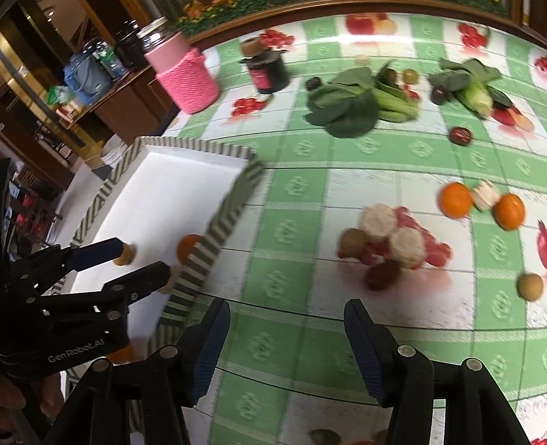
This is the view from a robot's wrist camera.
The depth at the spot at pixel (356, 341) is 3.5 inches.
The z-distance from the camera to the tray near (215, 228) is 8.4 inches.
The spot at pixel (217, 340) appears at a camera distance of 3.7 inches.
